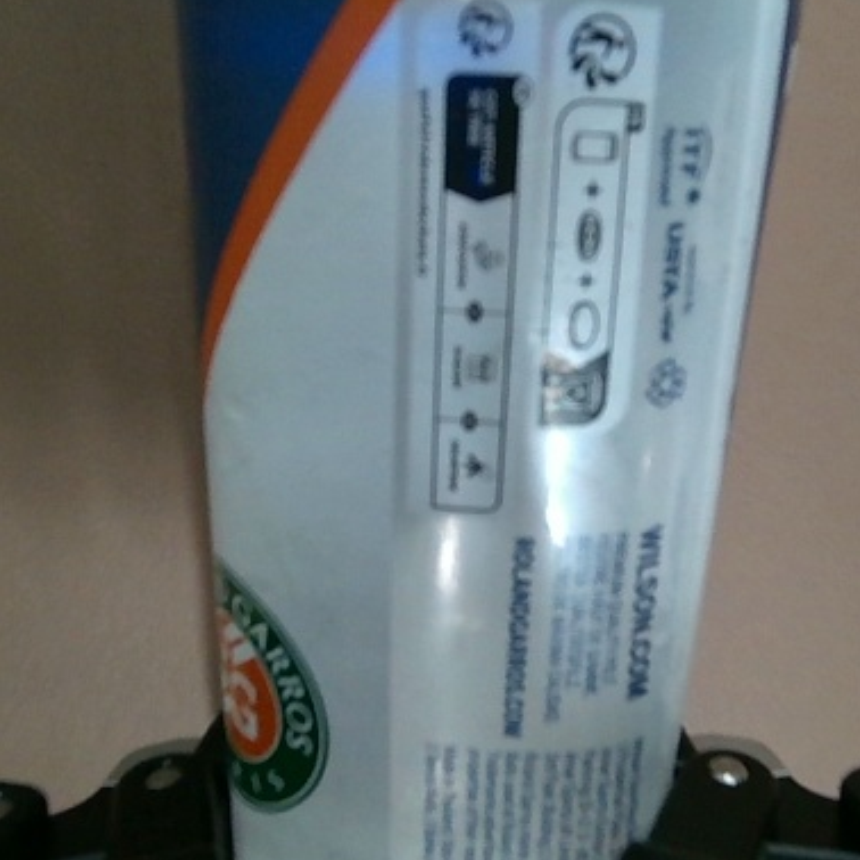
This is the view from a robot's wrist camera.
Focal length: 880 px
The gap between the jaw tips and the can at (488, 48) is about 12.4 cm.
